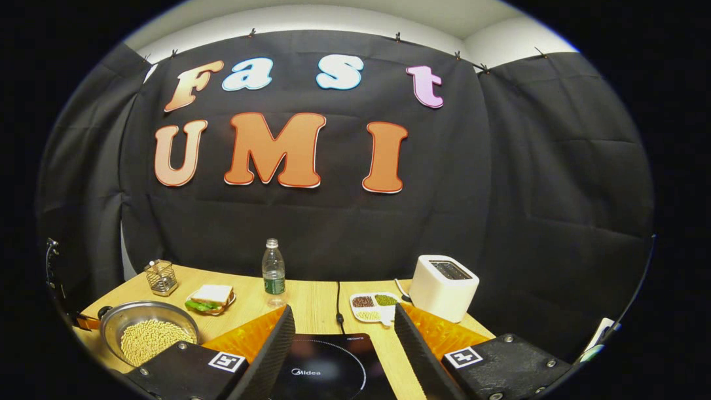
Q1. What is the depth value of the surface at <404, 319> in m? Tell me briefly.
A1. Maybe 0.111 meters.

Q2. For this image, determine the depth of the surface at <194, 142>. Answer in m. Tell me briefly.
A2. Roughly 0.612 meters from the viewpoint.

Q3. Camera-to-surface at <168, 229> range in m? Tell me briefly.
A3. Roughly 0.609 meters from the viewpoint.

Q4. Let me know the depth of the surface at <402, 326>. Answer in m. Tell me briefly.
A4. The depth is 0.114 meters.

Q5. The surface at <269, 215> vs the surface at <262, 324>: how much deeper into the scene is the first in m? Tell me briefly.
A5. My estimate is 0.603 meters.

Q6. Checking: how far is the surface at <492, 185> from my camera right now in m? Tell me briefly.
A6. It's roughly 0.835 meters from the lens.

Q7. What is the distance between the surface at <262, 324> and the surface at <402, 326>, measured point to point in m? Tell me briefly.
A7. That's roughly 0.093 meters.

